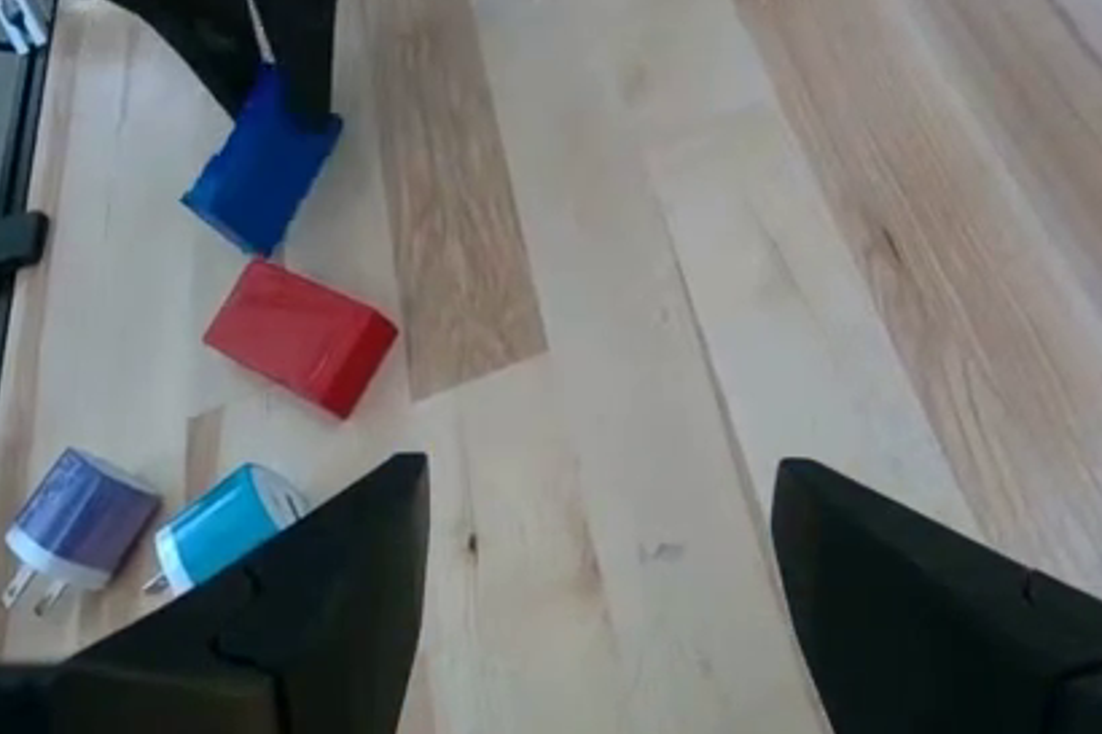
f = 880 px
If the image centre were the origin and the x-axis pointed right, would the blue block seen at (248, 189)'s x value be negative or positive?
Negative
If the robot shifts sideways to the camera's left, does it go toward or away from the blue block seen at (248, 189)?
Toward
If the red block seen at (291, 326) were shoved to the left across the picture, would it head toward the middle or the edge?
The edge
Measuring in pixels up from the bottom edge of the photo, is the blue block seen at (248, 189) at a lesser height than the red block seen at (291, 326)?
No
Is the right half of the image free of the red block seen at (291, 326)?
Yes
